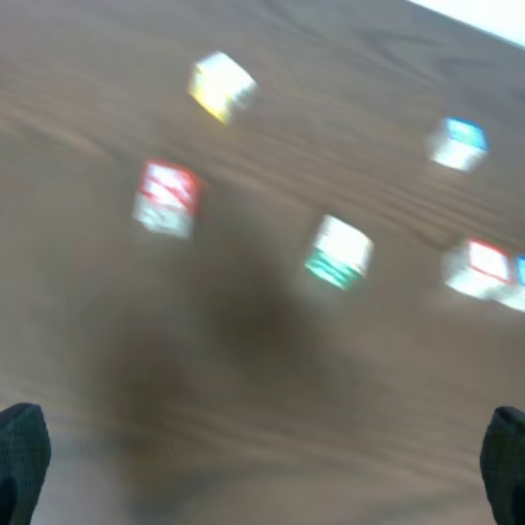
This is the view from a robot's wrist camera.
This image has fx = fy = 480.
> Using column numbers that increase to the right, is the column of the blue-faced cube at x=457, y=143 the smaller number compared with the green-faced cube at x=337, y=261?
no
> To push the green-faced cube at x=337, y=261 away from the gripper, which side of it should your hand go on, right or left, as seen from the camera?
left
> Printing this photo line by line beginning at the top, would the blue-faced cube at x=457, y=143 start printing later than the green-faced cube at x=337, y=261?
no
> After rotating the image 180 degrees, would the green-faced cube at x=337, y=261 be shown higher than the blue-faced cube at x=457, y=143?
yes
